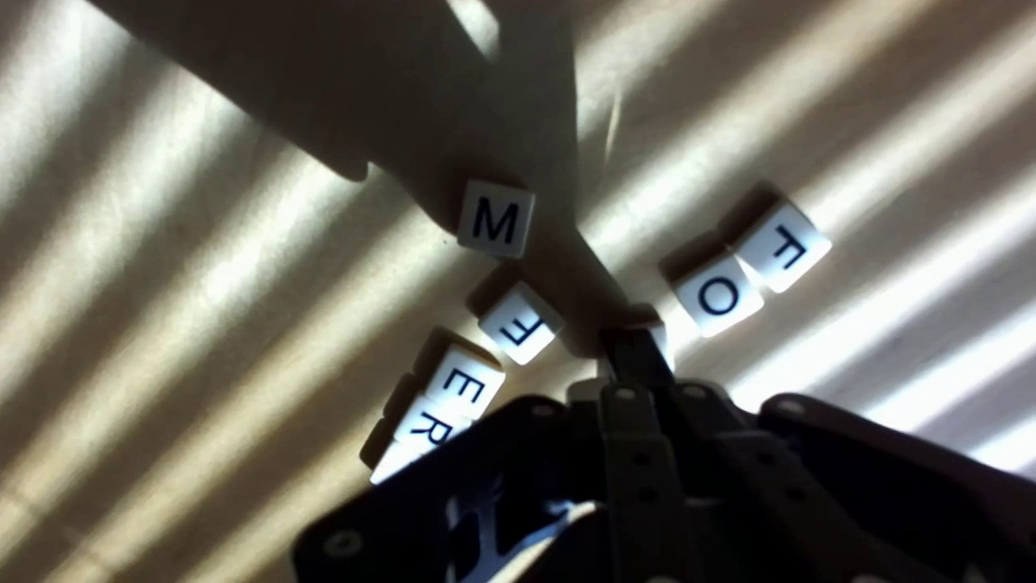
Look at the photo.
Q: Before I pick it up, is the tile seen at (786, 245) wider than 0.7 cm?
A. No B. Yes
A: B. Yes
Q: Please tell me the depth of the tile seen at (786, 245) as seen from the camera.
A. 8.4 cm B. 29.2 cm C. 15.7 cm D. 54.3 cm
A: C. 15.7 cm
